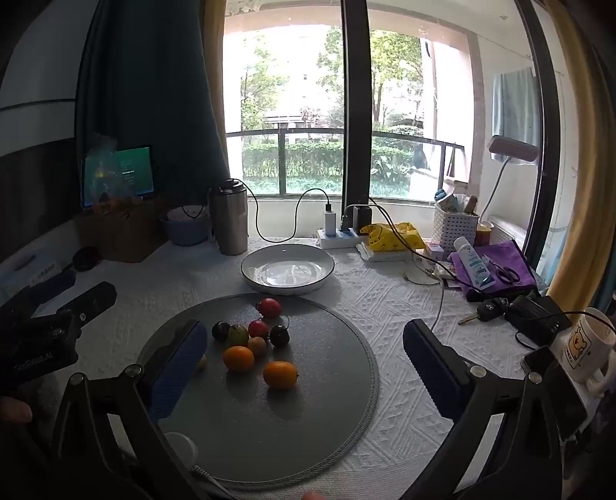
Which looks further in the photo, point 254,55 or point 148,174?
point 254,55

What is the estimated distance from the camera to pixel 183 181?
2.140 ft

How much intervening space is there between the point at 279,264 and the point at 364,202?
0.321 m

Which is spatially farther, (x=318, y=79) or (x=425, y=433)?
(x=318, y=79)

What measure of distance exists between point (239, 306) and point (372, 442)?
28.6 centimetres

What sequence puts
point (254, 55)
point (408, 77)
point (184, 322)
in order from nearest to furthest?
1. point (184, 322)
2. point (254, 55)
3. point (408, 77)

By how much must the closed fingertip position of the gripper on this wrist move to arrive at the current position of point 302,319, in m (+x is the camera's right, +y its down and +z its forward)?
(-0.004, 0.066, 0.216)

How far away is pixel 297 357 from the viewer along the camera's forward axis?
27.7 cm

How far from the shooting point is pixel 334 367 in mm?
260

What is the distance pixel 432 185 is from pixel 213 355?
2.313 meters

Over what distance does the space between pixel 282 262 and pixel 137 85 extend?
698mm

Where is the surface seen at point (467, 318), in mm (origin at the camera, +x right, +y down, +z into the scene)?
(263, 108, 305)

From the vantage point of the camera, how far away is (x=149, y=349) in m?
0.265

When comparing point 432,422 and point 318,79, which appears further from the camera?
point 318,79

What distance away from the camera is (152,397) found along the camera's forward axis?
0.175 feet

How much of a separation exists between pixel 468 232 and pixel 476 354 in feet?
1.054

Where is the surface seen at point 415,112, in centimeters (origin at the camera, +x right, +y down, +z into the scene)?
(100.4, -125.4, 168.8)

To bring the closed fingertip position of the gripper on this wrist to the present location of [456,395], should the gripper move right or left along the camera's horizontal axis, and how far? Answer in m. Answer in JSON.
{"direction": "right", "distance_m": 0.048}

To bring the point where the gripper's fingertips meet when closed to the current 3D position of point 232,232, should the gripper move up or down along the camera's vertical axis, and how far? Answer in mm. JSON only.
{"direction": "up", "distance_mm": 80}

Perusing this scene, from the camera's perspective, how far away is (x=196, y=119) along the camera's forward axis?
0.478 meters

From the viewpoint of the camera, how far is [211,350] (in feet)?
0.916

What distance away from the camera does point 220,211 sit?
0.499 metres

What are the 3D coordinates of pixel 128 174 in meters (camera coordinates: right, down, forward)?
(-0.514, -0.224, 0.524)

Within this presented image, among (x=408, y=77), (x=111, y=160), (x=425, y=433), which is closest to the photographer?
(x=425, y=433)

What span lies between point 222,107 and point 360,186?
432 mm

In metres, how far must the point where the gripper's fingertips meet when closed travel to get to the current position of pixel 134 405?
0.099

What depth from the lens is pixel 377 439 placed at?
0.169 m
